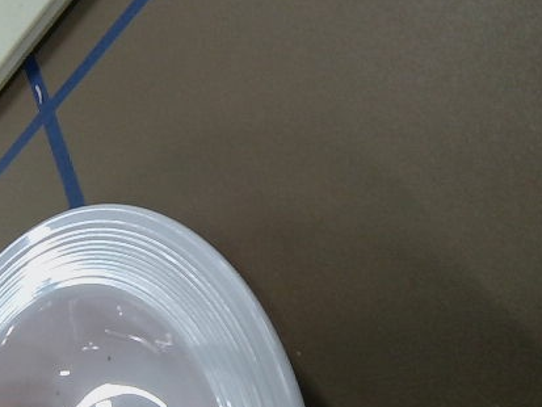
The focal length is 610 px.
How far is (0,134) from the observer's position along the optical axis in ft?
1.161

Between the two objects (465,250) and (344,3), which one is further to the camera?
(344,3)

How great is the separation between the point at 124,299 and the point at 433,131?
116 mm

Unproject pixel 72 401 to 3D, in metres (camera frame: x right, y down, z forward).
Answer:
(-0.075, 0.075, 0.225)

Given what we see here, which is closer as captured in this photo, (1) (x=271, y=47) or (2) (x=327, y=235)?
(2) (x=327, y=235)

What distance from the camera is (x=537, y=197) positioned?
0.171 metres

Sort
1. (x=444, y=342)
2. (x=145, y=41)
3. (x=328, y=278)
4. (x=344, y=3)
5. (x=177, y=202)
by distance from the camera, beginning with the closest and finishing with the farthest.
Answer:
(x=444, y=342) < (x=328, y=278) < (x=344, y=3) < (x=177, y=202) < (x=145, y=41)

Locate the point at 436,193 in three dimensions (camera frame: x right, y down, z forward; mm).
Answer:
(50, -3, 188)

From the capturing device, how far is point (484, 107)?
0.188m

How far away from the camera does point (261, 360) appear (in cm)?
16.2

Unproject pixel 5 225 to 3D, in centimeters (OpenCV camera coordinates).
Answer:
(-14.5, 1.2, 32.4)

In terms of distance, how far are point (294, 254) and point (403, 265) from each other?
0.040 meters

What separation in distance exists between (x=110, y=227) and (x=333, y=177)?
80 millimetres

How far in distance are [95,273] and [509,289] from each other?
0.136m

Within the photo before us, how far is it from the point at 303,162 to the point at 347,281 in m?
0.048

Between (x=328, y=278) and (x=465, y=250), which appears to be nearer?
(x=465, y=250)

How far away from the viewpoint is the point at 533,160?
17.5 centimetres

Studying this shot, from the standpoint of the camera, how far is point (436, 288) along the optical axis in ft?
0.590

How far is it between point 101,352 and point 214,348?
65mm

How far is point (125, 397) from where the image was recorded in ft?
0.697

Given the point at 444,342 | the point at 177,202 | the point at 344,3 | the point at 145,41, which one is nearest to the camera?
the point at 444,342

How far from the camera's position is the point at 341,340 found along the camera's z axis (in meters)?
0.192

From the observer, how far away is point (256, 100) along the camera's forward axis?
0.242 metres
